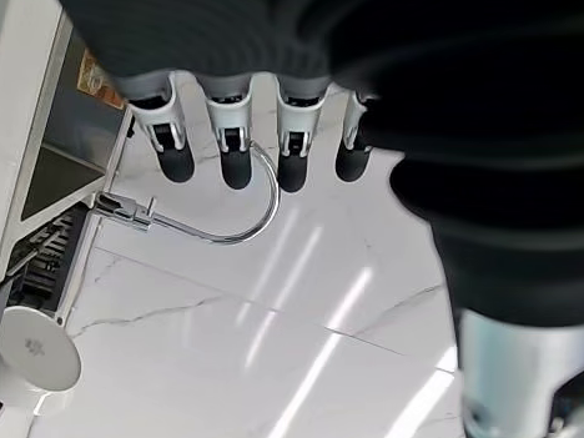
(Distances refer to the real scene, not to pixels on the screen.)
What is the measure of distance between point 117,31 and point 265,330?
886 mm

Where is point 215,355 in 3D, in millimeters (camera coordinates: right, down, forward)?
(-188, 331, 906)

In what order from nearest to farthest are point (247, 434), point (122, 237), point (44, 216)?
point (44, 216) → point (122, 237) → point (247, 434)

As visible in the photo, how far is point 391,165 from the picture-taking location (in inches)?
33.70

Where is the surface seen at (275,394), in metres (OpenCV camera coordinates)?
(-0.045, 0.458, 0.957)

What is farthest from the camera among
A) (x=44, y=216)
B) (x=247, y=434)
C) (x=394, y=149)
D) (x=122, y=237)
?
(x=247, y=434)

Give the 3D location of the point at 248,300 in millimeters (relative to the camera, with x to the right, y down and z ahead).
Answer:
(-102, 191, 887)

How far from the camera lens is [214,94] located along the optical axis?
13.5 centimetres

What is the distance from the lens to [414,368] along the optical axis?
100.2 centimetres

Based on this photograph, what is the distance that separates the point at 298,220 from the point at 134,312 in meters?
0.426

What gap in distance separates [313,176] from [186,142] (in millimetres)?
690

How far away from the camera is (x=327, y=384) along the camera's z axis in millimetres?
973

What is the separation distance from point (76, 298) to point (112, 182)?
272mm

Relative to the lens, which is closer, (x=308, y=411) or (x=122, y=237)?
(x=122, y=237)

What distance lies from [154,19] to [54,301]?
712mm

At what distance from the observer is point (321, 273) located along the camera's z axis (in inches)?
35.23

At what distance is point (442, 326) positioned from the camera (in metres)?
0.978

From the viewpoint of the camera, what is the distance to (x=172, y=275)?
0.848m

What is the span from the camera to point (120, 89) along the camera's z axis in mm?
106

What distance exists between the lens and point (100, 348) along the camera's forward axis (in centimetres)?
86.2

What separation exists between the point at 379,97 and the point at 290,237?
2.620 feet

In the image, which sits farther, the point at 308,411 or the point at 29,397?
the point at 308,411

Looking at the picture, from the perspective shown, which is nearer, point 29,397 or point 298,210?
point 29,397
